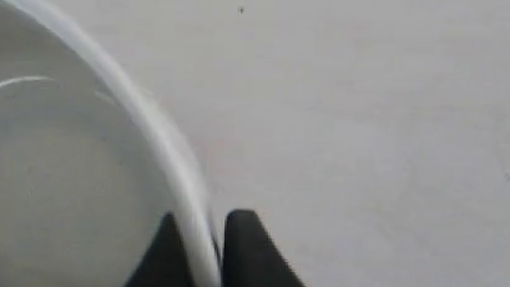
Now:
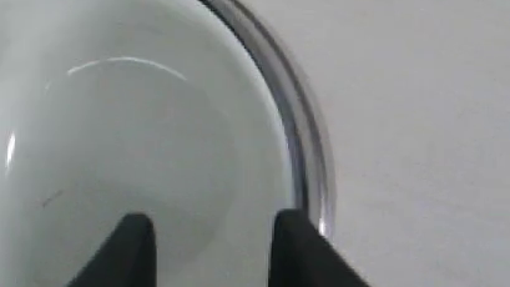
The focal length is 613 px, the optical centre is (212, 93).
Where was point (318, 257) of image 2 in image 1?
on the gripper
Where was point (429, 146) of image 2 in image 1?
[271, 166]
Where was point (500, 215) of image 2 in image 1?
[323, 207]
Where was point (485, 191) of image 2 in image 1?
[311, 192]
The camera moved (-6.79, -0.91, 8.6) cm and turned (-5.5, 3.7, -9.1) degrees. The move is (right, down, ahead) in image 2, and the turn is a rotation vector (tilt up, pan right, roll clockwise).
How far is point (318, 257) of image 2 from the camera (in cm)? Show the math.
Same point in image 1: it moves with the camera, so can't triangulate
Depth by eye ≈ 9.6 cm
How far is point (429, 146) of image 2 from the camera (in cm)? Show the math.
Same point in image 1: (271, 166)
Lens distortion: small
With the camera's turn undone = (271, 166) rotated by (5.5, -3.7, 9.1) degrees = (224, 112)
Parallax in x = 224 - 429 = -205 px
Pixels from centre = 224 - 212 = 12 px
Depth = (focal length × move right - pixels from centre × move ahead) / parallax = (613 × (-6.79) - 12 × 8.6) / (-205) = (-4162.27 - 103.2) / (-205) = -4265.47 / (-205) = 20.8 cm
